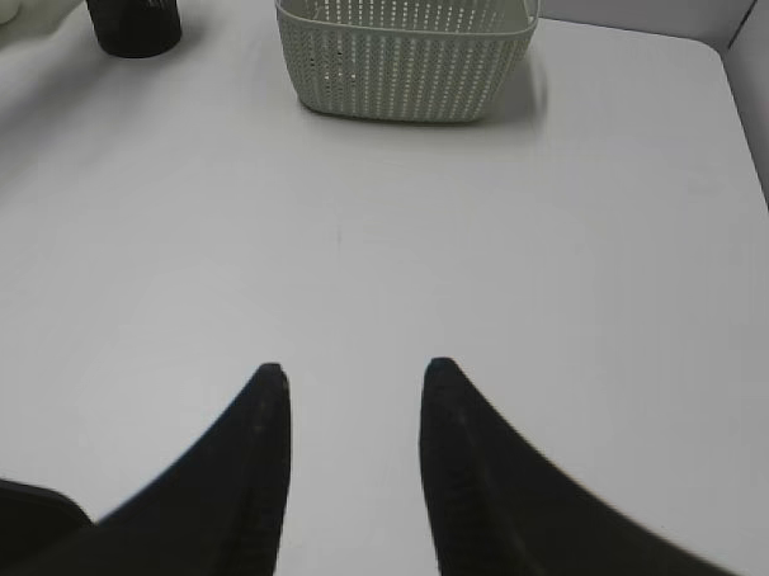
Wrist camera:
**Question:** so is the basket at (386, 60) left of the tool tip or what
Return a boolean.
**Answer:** false

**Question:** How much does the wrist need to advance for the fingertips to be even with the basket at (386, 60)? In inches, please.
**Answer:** roughly 16.1in

